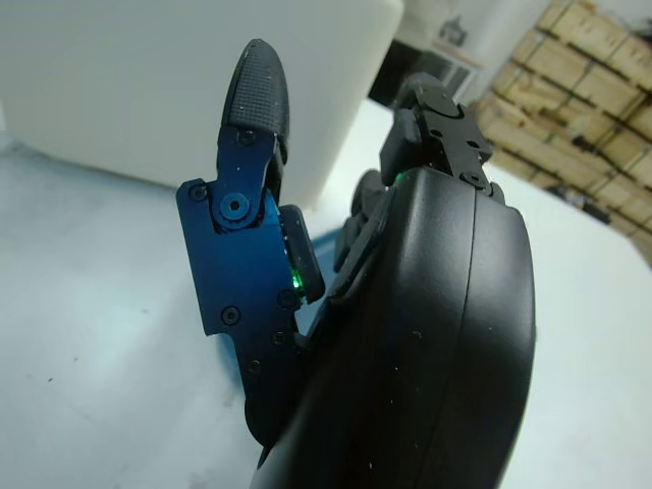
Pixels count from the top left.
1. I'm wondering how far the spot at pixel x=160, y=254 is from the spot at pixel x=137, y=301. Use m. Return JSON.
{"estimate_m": 0.036}
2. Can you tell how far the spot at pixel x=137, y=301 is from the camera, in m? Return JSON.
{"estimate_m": 0.187}
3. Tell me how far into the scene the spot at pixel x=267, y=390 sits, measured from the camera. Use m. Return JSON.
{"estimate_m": 0.067}
